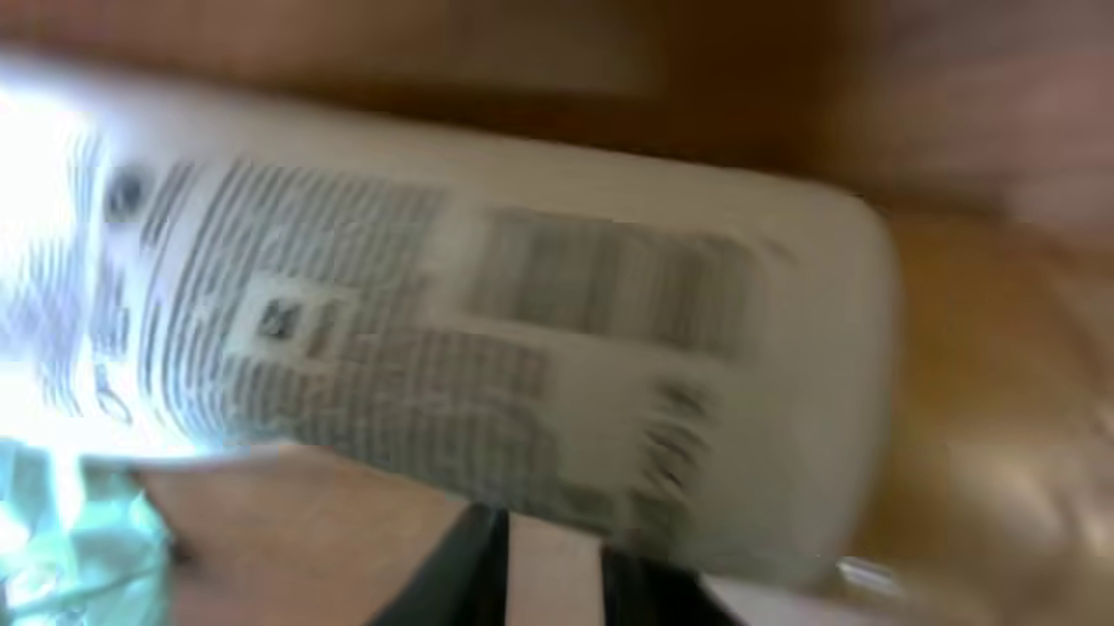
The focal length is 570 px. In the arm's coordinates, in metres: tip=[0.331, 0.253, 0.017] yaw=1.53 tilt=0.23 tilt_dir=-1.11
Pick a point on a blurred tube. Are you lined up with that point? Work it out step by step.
Blurred tube: pixel (523, 331)
Spot straight below the gripper: (576, 421)
Error right in the image ≈ -0.004 m
Error up in the image ≈ 0.038 m
Image right, in the arm's axes = (cos(yaw), sin(yaw)) = (cos(1.53), sin(1.53)) = (0.041, 0.999)
Image up, in the arm's axes = (-sin(yaw), cos(yaw)) = (-0.999, 0.041)
Move = error right × image right + error up × image up = -0.004 × (0.041, 0.999) + 0.038 × (-0.999, 0.041) = (-0.038, -0.002) m
Goal = tip + move = (0.331, 0.253) + (-0.038, -0.002) = (0.293, 0.251) m
Length of the move = √((-0.038)² + (-0.002)²) = 0.038 m
Lined up (within 0.02 m)? 0.038 ≥ 0.02, so no
